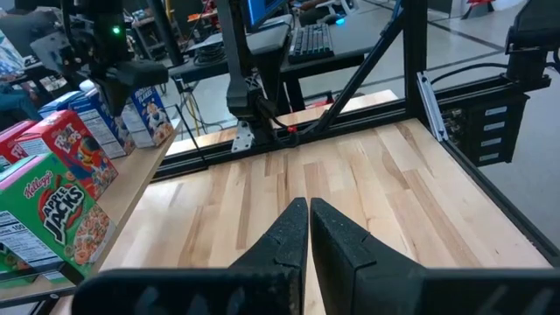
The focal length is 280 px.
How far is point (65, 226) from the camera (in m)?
0.287
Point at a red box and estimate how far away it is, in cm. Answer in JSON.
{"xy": [59, 136], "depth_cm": 38.4}
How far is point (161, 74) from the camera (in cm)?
39.5
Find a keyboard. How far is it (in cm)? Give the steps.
Pixel: (311, 44)
Opposite edges: (290, 46), (330, 38)
Size in the image = √((330 - 290)² + (46 - 38)²) = 41 px
True size ≈ 15.5 cm
Distance from the camera = focal length · true size / size in the image = 280 · 15.5 / 41 = 105.9 cm
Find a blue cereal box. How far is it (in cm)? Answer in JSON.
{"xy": [144, 115], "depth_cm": 50.4}
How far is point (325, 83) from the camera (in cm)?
253.6
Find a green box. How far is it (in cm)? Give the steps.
Pixel: (57, 227)
Opposite edges: (4, 170), (89, 270)
Size in the image = √((89 - 4)² + (270 - 170)²) = 131 px
True size ≈ 12.8 cm
Distance from the camera = focal length · true size / size in the image = 280 · 12.8 / 131 = 27.4 cm
